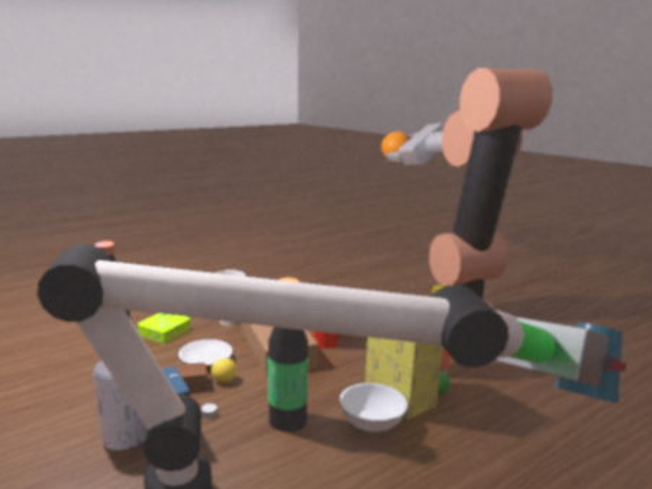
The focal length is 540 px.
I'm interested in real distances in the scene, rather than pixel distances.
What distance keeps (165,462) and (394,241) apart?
1.278 m

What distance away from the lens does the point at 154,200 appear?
2294 millimetres

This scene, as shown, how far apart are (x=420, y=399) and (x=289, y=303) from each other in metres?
0.404

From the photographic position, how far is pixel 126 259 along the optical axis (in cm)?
155.5

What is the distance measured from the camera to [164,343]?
1059 mm

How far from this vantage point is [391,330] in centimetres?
55.1

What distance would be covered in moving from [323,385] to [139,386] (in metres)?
0.407

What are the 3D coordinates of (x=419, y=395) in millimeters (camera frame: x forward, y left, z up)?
(848, -146, -237)

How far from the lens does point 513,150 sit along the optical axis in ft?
3.432

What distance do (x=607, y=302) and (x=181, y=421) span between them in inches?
43.94

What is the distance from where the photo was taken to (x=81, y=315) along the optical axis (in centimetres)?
54.6

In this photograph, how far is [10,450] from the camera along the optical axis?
0.736m

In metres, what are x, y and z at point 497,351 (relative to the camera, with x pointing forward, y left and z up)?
(0.548, -0.172, -0.108)

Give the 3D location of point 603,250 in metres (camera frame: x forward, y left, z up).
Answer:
(1.759, -0.872, -0.022)

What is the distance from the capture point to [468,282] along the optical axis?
114.7cm

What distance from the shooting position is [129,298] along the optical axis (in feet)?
1.796

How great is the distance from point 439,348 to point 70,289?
0.549m
